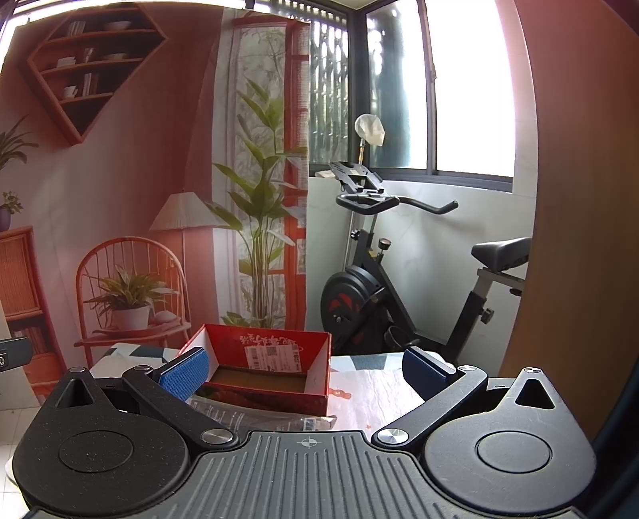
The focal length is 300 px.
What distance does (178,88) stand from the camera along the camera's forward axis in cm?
79.0

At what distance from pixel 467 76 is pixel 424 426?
1.644m

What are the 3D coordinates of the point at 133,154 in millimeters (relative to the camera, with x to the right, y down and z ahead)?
(-556, -403, 790)

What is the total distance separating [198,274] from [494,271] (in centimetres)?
99.9

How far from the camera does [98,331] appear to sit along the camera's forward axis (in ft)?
2.849

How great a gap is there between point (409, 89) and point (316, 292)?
134.0 cm

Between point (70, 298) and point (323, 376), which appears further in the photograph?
point (70, 298)

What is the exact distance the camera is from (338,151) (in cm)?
184.0

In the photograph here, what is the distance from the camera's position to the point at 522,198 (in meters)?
0.886

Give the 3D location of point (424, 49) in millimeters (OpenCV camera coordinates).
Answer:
(653, -1264, 1179)

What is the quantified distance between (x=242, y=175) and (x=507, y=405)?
107.0cm

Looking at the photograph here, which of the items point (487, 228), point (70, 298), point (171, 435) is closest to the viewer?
point (171, 435)

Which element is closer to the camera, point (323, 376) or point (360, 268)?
point (323, 376)

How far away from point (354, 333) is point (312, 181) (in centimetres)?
81.5

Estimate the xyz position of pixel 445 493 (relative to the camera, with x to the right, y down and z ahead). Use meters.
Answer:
(0.025, 0.039, 0.039)

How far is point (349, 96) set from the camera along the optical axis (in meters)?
1.698

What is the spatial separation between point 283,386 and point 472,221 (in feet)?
3.286

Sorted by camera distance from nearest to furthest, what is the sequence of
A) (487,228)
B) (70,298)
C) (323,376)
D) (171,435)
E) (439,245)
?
(171,435)
(323,376)
(70,298)
(487,228)
(439,245)

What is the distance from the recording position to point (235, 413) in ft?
1.434

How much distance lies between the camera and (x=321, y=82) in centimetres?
163.8

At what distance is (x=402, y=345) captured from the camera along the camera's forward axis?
95.9 cm

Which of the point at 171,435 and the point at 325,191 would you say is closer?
the point at 171,435

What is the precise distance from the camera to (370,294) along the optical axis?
129.8 centimetres
